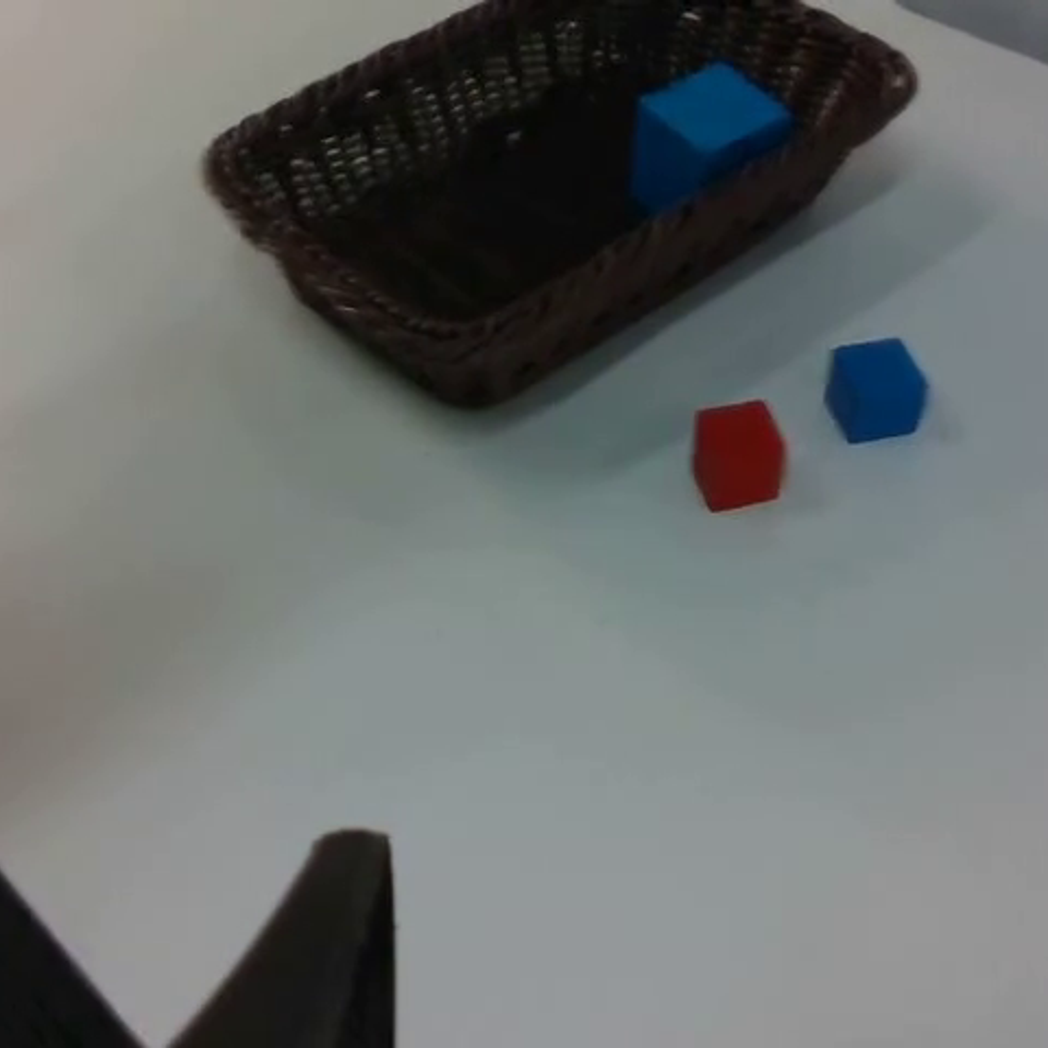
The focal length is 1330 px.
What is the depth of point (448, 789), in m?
0.451
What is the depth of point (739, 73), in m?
0.619
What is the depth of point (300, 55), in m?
0.781
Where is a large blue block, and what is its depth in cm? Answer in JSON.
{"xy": [706, 132], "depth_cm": 58.6}
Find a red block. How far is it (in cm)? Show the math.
Location: (739, 455)
Edges: (730, 404), (747, 505)
Apparent size = √((747 − 730)² + (505 − 404)²) = 102 px
Physical size ≈ 4.1 cm
Distance from the camera = focal length × physical size ÷ apparent size = 1330 × 4.1 ÷ 102 = 53.5 cm
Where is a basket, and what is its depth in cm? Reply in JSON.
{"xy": [472, 328], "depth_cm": 50.9}
